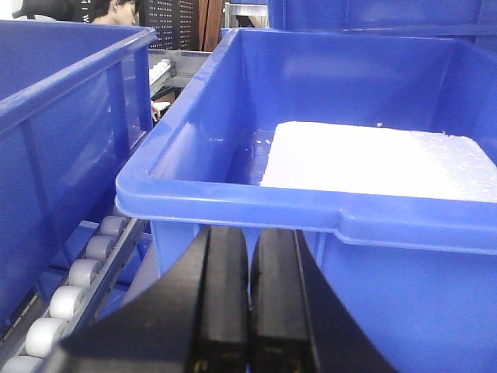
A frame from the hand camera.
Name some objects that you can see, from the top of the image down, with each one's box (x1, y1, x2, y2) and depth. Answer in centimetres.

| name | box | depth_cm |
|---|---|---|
| blue plastic bin | [268, 0, 497, 51] | 56.6 |
| blue plastic bin | [0, 21, 155, 325] | 38.1 |
| blue plastic bin | [116, 30, 497, 373] | 20.9 |
| roller conveyor | [149, 50, 210, 96] | 104.0 |
| white foam block | [260, 122, 497, 202] | 40.4 |
| roller conveyor | [0, 215, 145, 373] | 35.0 |
| white foam block | [68, 259, 102, 287] | 37.4 |
| white foam block | [50, 286, 86, 321] | 34.2 |
| white foam block | [25, 318, 68, 358] | 31.3 |

